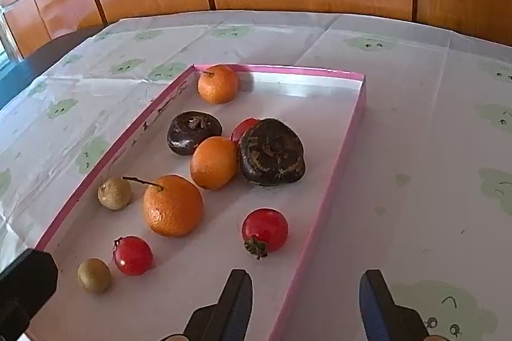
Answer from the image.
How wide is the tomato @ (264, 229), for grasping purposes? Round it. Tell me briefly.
Just about 1 inch.
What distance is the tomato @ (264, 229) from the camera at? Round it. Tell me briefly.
8 inches from the camera.
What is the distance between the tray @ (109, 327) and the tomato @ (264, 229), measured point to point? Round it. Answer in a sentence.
I'd say 5 inches.
